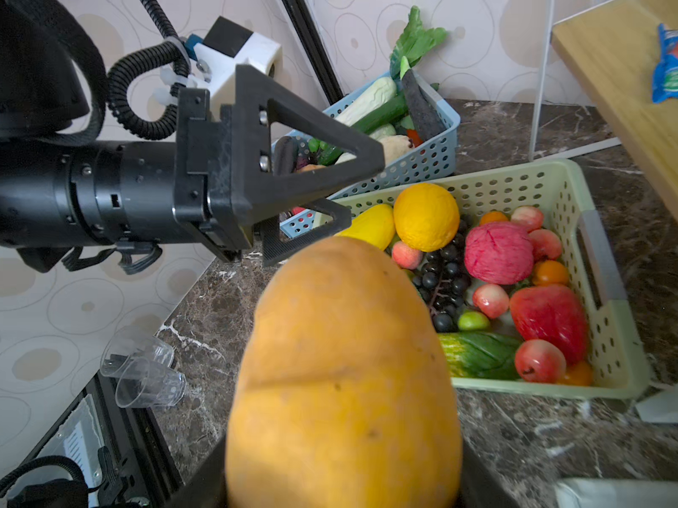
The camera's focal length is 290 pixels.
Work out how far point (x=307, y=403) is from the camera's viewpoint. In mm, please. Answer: Its depth is about 62 mm.
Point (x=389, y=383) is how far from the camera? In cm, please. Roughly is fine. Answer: Somewhere near 7 cm.
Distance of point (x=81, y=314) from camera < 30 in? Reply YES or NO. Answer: YES
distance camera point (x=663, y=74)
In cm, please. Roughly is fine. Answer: 18 cm, roughly.
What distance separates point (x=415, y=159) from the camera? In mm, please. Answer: Its depth is about 391 mm.
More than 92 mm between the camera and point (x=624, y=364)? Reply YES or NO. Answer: YES
